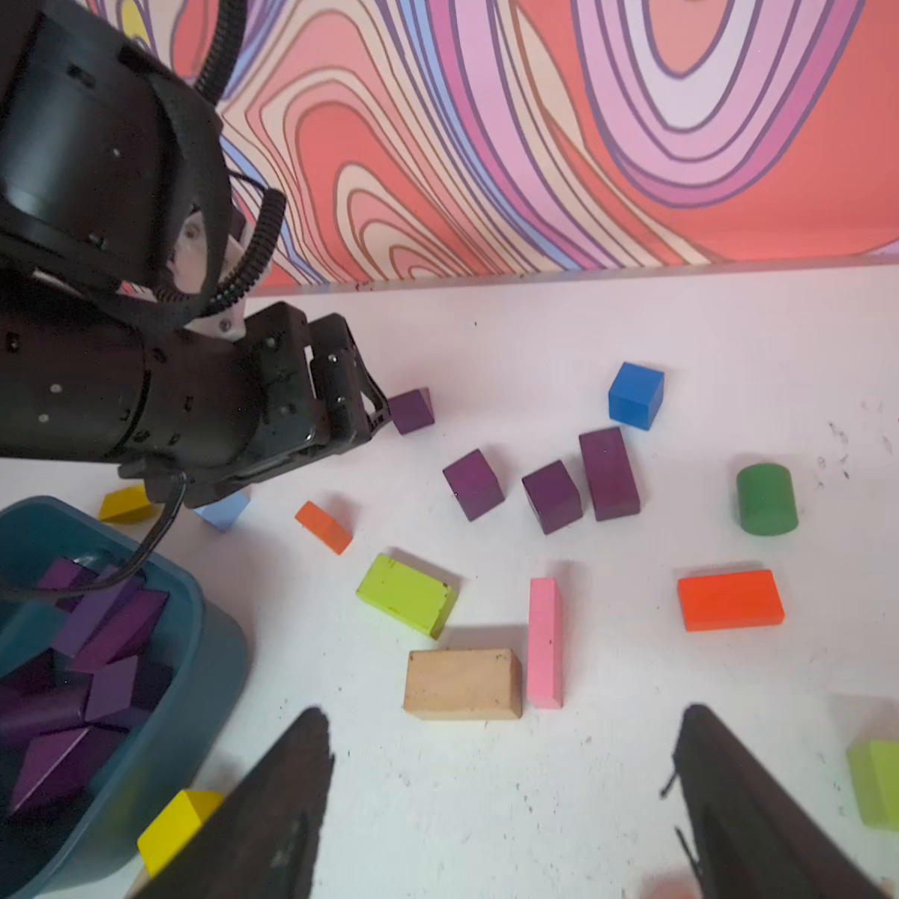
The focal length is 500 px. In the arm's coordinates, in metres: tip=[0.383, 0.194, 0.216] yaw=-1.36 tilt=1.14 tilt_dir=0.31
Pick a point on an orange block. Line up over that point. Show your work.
Orange block: pixel (723, 601)
Going straight down, the gripper lands at: (586, 822)
Offset right in the picture ~ 0.087 m
Offset up in the picture ~ 0.094 m
Picture right, in the arm's axes = (cos(yaw), sin(yaw)) = (cos(-1.36), sin(-1.36)) = (0.209, -0.978)
Picture up, in the arm's axes = (-sin(yaw), cos(yaw)) = (0.978, 0.209)
Move = offset right * picture right + offset up * picture up = 0.087 * (0.209, -0.978) + 0.094 * (0.978, 0.209) = (0.110, -0.065) m
New position = tip + move = (0.383, 0.194) + (0.110, -0.065) = (0.493, 0.129) m
Length of the move = sqrt(0.110**2 + (-0.065)**2) = 0.128 m
Lined up already (within 0.02 m)? 0.128 >= 0.02, so no
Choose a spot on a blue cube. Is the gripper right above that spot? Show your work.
Blue cube: pixel (638, 388)
Going straight down, the gripper lands at: (586, 822)
Offset right in the picture ~ 0.062 m
Offset up in the picture ~ 0.232 m
Picture right, in the arm's axes = (cos(yaw), sin(yaw)) = (cos(-1.36), sin(-1.36)) = (0.209, -0.978)
Picture up, in the arm's axes = (-sin(yaw), cos(yaw)) = (0.978, 0.209)
Move = offset right * picture right + offset up * picture up = 0.062 * (0.209, -0.978) + 0.232 * (0.978, 0.209) = (0.240, -0.012) m
New position = tip + move = (0.383, 0.194) + (0.240, -0.012) = (0.623, 0.182) m
Length of the move = sqrt(0.240**2 + (-0.012)**2) = 0.240 m
Lined up (within 0.02 m)? 0.240 >= 0.02, so no
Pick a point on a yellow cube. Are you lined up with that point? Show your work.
Yellow cube: pixel (193, 800)
Going straight down, the gripper lands at: (586, 822)
Offset right in the picture ~ -0.209 m
Offset up in the picture ~ 0.010 m
Picture right, in the arm's axes = (cos(yaw), sin(yaw)) = (cos(-1.36), sin(-1.36)) = (0.209, -0.978)
Picture up, in the arm's axes = (-sin(yaw), cos(yaw)) = (0.978, 0.209)
Move = offset right * picture right + offset up * picture up = -0.209 * (0.209, -0.978) + 0.010 * (0.978, 0.209) = (-0.034, 0.206) m
New position = tip + move = (0.383, 0.194) + (-0.034, 0.206) = (0.349, 0.400) m
Length of the move = sqrt((-0.034)**2 + 0.206**2) = 0.209 m
Lined up (within 0.02 m)? 0.209 >= 0.02, so no
